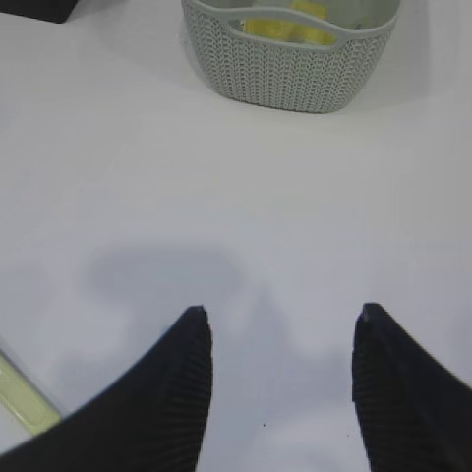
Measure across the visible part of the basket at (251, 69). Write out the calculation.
Physical size ~ 13.2 cm
Opposite edges: (197, 56), (380, 56)
Size in the image = 380 - 197 = 183 px
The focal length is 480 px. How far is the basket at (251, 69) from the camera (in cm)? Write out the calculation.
Distance from the camera = focal length * physical size / size in the image = 480 * 13.2 / 183 = 34.6 cm
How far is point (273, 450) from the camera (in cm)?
26.5
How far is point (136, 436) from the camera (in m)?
0.07
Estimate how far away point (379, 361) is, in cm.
9.5
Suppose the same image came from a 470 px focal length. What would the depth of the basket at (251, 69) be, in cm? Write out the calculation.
Distance from the camera = focal length * physical size / size in the image = 470 * 13.2 / 183 = 33.9 cm
